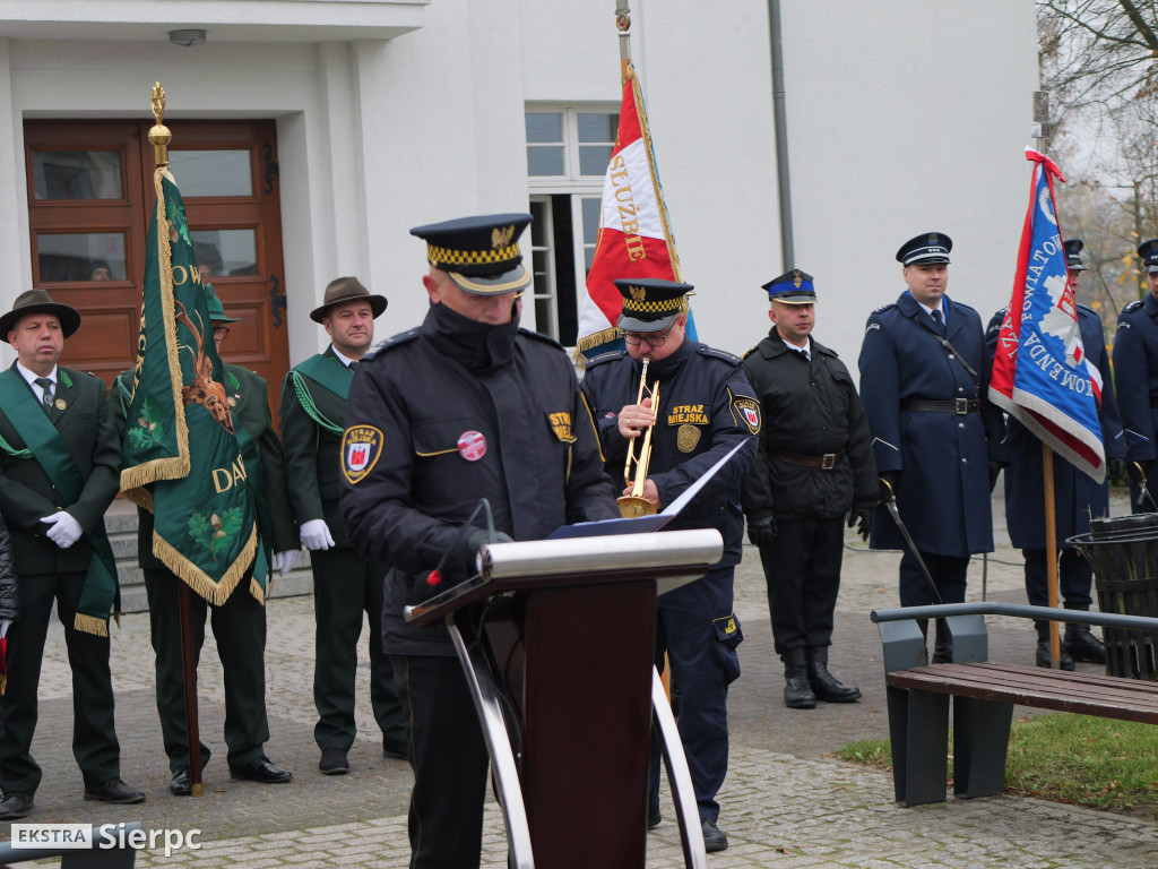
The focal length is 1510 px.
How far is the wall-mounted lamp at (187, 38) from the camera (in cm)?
1202.3
